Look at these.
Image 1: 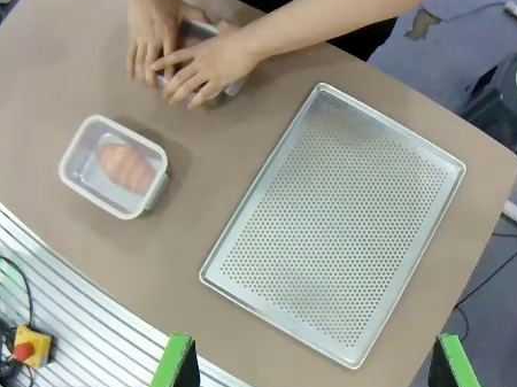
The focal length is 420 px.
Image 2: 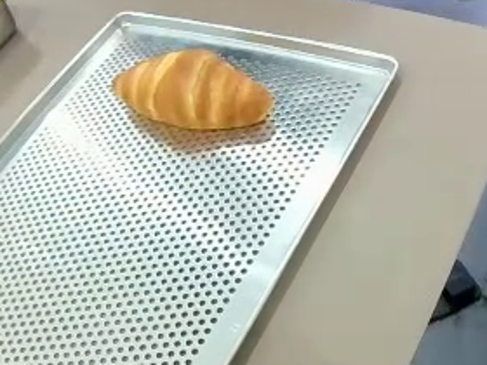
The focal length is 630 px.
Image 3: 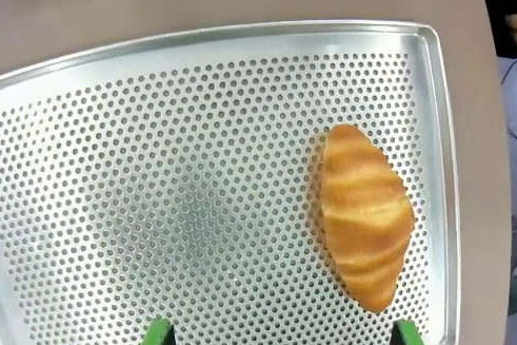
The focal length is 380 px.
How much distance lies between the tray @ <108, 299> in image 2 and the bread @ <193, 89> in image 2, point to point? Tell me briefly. The distance is about 17.6 centimetres.
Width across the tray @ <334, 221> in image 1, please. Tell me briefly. I'd say 31.1 centimetres.
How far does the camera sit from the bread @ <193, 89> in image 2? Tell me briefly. About 47.7 centimetres from the camera.
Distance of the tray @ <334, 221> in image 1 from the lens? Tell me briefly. The tray @ <334, 221> in image 1 sits about 69.3 centimetres away.
